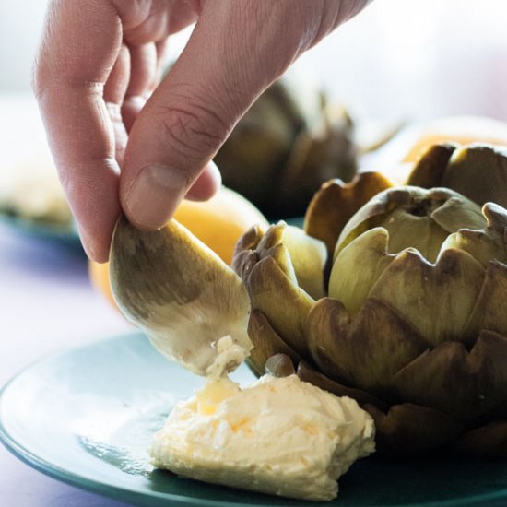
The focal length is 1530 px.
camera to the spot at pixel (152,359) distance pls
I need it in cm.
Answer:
Roughly 53cm.
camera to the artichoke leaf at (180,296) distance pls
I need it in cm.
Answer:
Roughly 43cm.
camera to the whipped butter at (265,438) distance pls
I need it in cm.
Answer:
Roughly 41cm.
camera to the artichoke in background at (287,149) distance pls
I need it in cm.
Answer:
Roughly 77cm.
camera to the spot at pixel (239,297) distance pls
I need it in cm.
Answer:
Roughly 44cm.
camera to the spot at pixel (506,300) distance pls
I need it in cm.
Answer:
Roughly 42cm.
